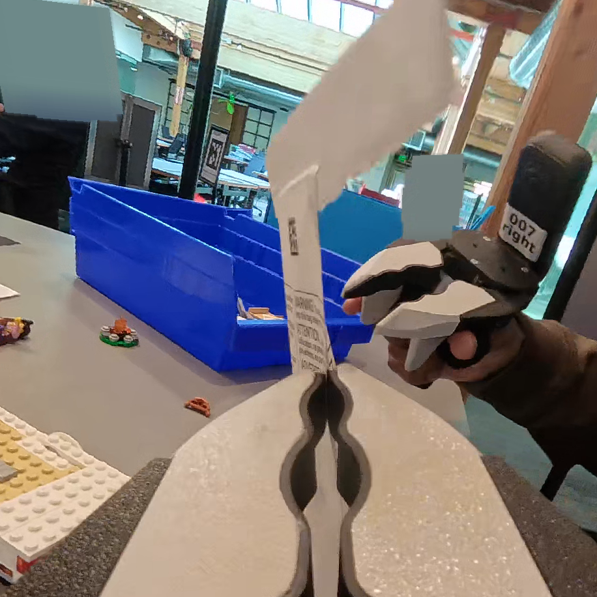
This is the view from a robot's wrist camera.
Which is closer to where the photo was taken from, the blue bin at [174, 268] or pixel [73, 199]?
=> blue bin at [174, 268]
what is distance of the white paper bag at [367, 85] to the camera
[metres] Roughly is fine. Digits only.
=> 0.11
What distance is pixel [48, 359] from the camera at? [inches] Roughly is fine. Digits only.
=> 16
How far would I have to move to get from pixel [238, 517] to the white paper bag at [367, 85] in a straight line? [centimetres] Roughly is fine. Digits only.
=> 8
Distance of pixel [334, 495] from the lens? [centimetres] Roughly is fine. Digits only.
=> 32
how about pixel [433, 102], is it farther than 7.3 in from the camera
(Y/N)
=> N
